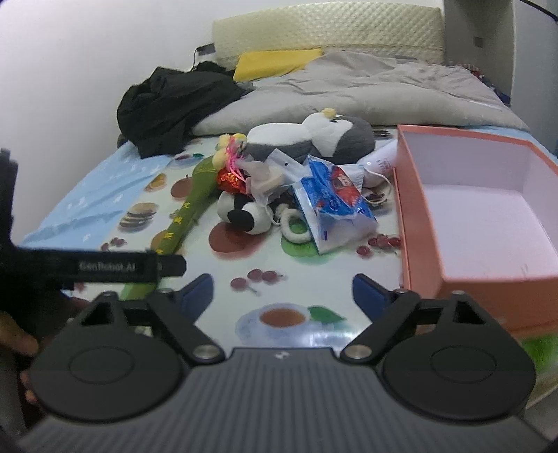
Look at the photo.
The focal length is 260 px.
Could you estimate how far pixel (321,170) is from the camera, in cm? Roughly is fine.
Its depth is about 40 centimetres.
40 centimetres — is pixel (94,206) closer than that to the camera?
No
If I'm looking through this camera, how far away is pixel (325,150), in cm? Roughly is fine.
It's about 47 centimetres away.
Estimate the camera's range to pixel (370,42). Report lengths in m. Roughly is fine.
Maybe 1.53 metres.
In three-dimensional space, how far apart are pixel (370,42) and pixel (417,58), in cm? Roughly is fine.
~39 centimetres
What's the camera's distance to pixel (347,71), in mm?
Roughly 999 millimetres.
